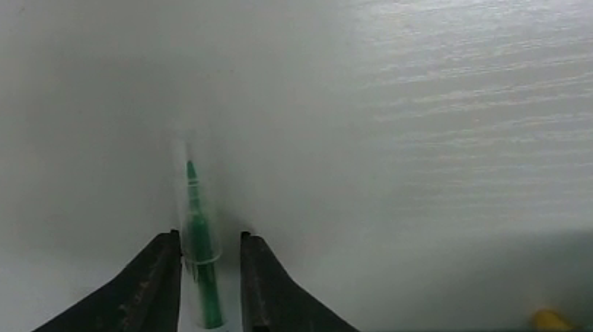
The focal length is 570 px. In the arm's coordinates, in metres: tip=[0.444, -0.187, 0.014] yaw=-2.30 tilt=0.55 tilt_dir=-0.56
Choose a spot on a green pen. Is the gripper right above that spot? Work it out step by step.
Green pen: pixel (201, 240)
Going straight down, the gripper lands at: (208, 244)
Error right in the picture: about -0.002 m
Error up in the picture: about 0.001 m
Picture right, in the arm's axes = (cos(yaw), sin(yaw)) = (cos(-2.30), sin(-2.30)) = (-0.666, -0.746)
Picture up, in the arm's axes = (-sin(yaw), cos(yaw)) = (0.746, -0.666)
Move = error right * picture right + error up * picture up = -0.002 * (-0.666, -0.746) + 0.001 * (0.746, -0.666) = (0.002, 0.001) m
Target = tip + move = (0.444, -0.187) + (0.002, 0.001) = (0.446, -0.186) m
Distance to move = sqrt(0.002^2 + 0.001^2) = 0.002 m
Lined up (within 0.02 m)? 0.002 < 0.02, so yes
